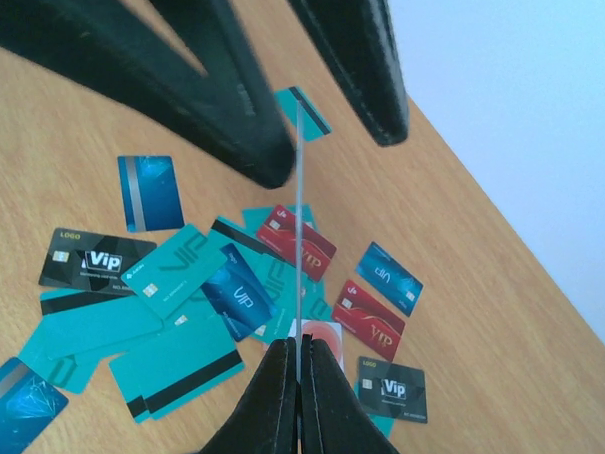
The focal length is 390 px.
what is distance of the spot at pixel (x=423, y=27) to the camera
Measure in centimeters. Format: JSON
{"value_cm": 60.3}
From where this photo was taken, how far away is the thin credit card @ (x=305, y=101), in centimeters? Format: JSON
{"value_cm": 54.5}
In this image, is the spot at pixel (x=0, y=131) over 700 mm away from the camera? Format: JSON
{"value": false}
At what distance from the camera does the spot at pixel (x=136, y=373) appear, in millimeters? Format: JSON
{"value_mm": 314}
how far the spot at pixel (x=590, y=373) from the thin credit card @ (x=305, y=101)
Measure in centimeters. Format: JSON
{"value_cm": 55.3}
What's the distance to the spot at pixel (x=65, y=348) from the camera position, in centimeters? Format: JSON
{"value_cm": 30.0}
